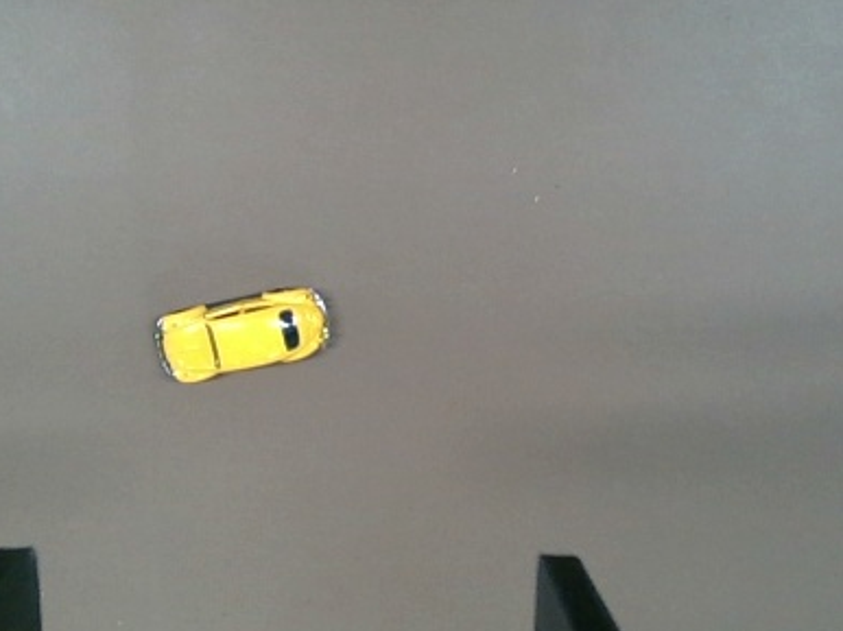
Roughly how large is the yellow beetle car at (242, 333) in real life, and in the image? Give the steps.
Actual size ≈ 10.9 cm
Opposite edges: (160, 351), (326, 316)
Size in the image = √((326 − 160)² + (351 − 316)²) = 170 px
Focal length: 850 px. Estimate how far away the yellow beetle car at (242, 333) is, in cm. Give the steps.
Depth = focal length × actual size / size in the image = 850 × 10.9 / 170 = 54.5 cm
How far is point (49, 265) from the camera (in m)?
0.557
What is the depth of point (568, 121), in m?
0.539
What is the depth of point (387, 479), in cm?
57.2
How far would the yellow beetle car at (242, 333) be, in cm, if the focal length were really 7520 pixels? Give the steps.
Depth = focal length × actual size / size in the image = 7520 × 10.9 / 170 = 482.2 cm
